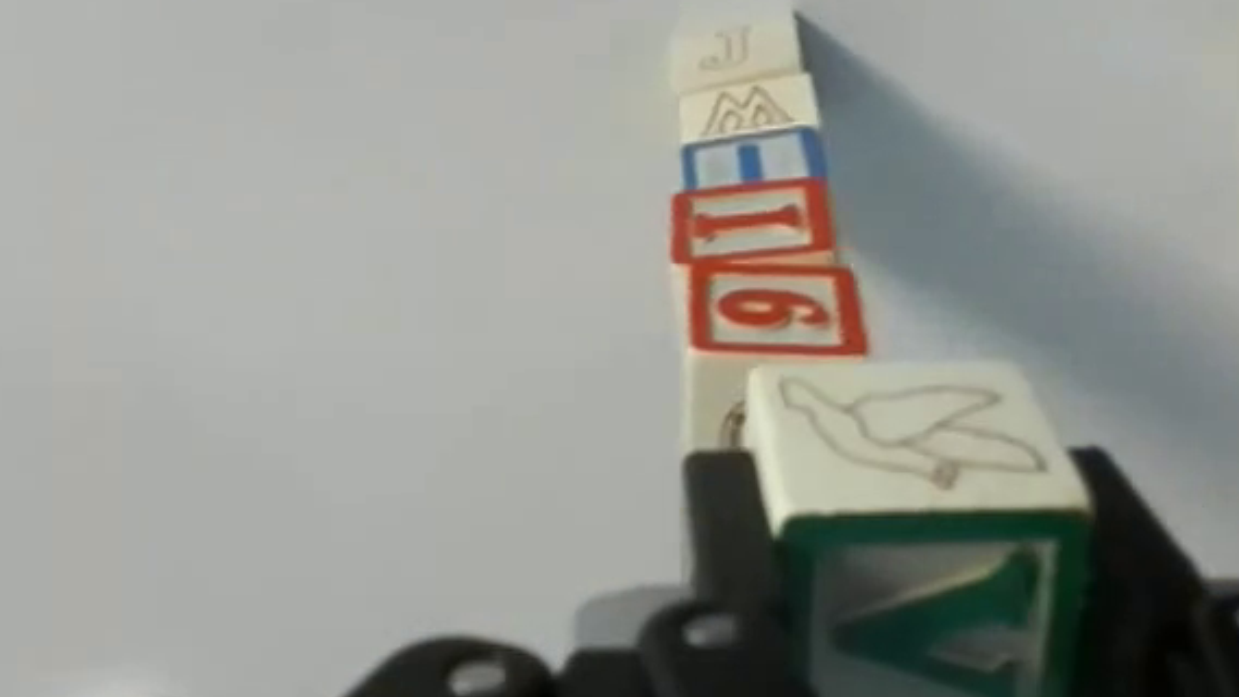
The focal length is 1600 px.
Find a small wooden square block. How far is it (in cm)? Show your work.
Position in the image: (915, 634)
Endpoints: (782, 563), (1087, 553)
Apparent size = sqrt((1087 - 782)**2 + (563 - 553)**2) = 305 px
Real size ~ 2.8 cm
Depth = focal length * real size / apparent size = 1600 * 2.8 / 305 = 14.7 cm
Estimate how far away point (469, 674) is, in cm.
11.9
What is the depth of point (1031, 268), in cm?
42.8
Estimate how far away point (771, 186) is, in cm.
30.8
